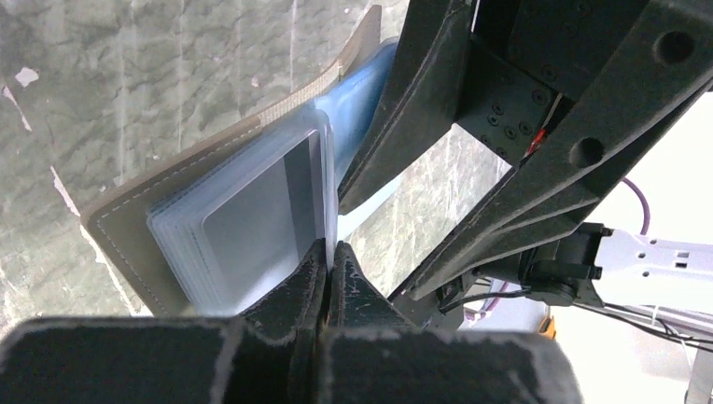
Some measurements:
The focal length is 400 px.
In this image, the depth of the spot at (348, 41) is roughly 0.296 metres.
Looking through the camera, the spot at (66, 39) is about 0.169 metres away.
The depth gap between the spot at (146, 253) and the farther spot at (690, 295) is 0.216 metres.
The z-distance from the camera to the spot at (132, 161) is 0.196 metres.
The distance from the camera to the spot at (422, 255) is 0.426 metres.
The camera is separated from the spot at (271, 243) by 0.141 metres.
